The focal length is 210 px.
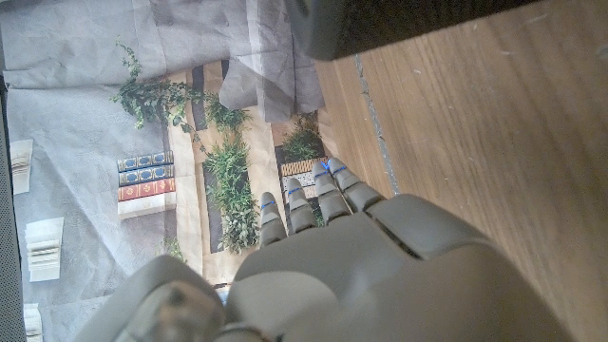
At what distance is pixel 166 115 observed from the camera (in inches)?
21.22

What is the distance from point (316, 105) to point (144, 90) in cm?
44.8

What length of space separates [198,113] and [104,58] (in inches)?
13.50

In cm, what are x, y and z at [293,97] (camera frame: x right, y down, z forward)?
(-1.7, -19.4, 56.1)

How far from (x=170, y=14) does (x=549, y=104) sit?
2.609 ft

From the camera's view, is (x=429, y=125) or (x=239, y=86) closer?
(x=429, y=125)

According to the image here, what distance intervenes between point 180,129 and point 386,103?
1.650 feet

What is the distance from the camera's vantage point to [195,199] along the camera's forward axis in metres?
0.524

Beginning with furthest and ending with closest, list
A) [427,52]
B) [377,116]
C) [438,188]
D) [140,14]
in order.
[140,14] → [377,116] → [438,188] → [427,52]

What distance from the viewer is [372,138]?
29.7 cm

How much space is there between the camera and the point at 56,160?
21.64 inches

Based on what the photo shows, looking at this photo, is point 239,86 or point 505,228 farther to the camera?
point 239,86

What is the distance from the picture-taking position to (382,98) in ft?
0.784

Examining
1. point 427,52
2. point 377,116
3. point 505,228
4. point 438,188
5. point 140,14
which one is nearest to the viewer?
point 505,228

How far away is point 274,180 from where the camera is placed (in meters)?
0.522

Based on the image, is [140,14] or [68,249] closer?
[68,249]

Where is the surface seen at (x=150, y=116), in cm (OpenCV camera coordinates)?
(-38.1, -14.2, 54.2)

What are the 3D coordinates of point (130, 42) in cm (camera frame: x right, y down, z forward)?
(-47.9, -35.1, 60.1)

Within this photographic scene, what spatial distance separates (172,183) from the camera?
52.7cm

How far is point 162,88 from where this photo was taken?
55.3cm

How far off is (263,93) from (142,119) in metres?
0.318

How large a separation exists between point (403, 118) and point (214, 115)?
46.5cm

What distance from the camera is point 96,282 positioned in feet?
1.626
